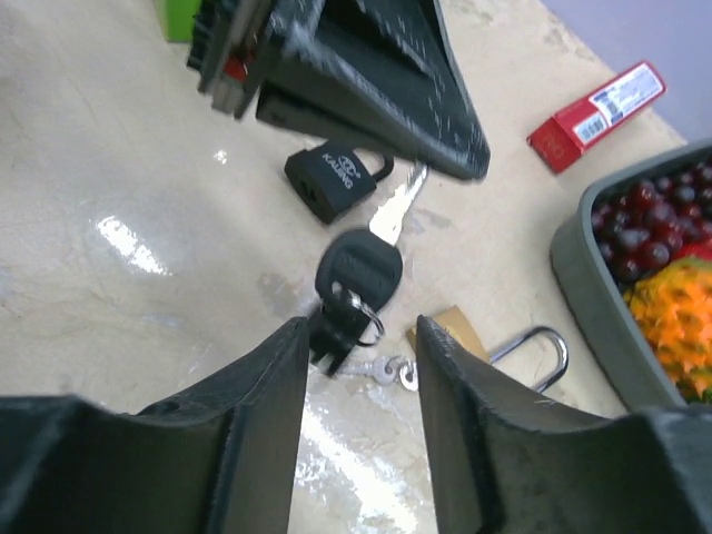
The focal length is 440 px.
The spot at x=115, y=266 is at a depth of 0.28 m.
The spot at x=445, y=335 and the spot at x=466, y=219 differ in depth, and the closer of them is the spot at x=445, y=335.
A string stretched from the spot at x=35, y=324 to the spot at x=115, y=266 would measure 0.05 m.
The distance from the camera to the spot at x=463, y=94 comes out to 0.15 m.
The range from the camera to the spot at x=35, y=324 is 0.25 m.
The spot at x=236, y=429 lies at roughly 0.07 m from the camera.
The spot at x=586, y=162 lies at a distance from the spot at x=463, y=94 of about 0.38 m.
